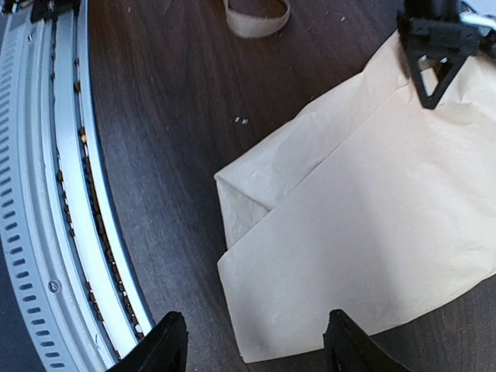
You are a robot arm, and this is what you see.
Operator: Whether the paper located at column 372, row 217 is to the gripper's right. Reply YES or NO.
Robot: YES.
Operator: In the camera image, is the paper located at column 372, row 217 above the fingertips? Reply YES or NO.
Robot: YES.
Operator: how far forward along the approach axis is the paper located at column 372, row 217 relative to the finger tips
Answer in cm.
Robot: 11.4 cm.
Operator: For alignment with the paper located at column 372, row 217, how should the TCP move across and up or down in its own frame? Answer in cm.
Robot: Right 9.9 cm and down 2.0 cm.
